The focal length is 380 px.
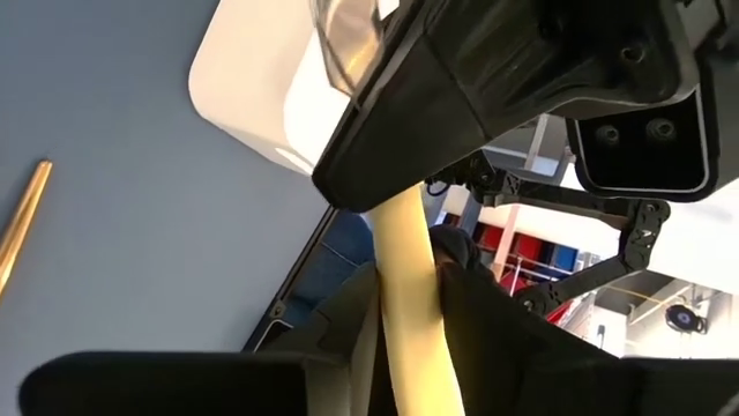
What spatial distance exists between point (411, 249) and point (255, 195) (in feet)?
0.79

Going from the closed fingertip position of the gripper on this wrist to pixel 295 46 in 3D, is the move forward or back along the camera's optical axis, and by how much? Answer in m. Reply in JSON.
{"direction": "forward", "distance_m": 0.088}

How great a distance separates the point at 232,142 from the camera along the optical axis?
0.883 ft

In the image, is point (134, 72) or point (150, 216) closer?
point (134, 72)

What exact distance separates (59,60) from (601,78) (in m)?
0.21

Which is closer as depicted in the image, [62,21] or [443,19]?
[443,19]

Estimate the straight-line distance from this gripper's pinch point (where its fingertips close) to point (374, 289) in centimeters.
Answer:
2.5

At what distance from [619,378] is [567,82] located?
72 mm

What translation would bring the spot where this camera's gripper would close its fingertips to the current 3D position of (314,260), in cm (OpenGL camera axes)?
(-7.8, -3.7, -32.3)

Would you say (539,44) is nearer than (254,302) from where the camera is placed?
Yes

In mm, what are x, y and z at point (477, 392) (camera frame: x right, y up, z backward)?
(22, -37, -77)

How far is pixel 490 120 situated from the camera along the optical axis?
9.0 centimetres

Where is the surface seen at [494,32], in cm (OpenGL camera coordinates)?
(2.7, 4.0, -8.3)

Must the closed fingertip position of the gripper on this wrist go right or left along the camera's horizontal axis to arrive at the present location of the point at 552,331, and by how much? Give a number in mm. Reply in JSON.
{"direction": "right", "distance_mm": 22}

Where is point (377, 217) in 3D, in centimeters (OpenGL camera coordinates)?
(0.1, -0.1, -9.6)

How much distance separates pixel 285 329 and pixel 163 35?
0.27 metres

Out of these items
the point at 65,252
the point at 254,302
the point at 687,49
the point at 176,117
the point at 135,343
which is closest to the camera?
the point at 687,49

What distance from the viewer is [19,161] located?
161mm

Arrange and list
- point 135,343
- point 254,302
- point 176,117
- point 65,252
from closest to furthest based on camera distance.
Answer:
1. point 65,252
2. point 176,117
3. point 135,343
4. point 254,302

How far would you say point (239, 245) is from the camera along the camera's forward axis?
0.31 m

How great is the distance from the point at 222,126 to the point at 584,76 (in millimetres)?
211

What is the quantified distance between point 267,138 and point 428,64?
5.62 inches

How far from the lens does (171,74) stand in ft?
0.69

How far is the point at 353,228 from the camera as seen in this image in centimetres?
65.5

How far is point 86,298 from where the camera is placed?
0.20 m

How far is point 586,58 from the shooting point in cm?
8.6

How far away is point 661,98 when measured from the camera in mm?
82
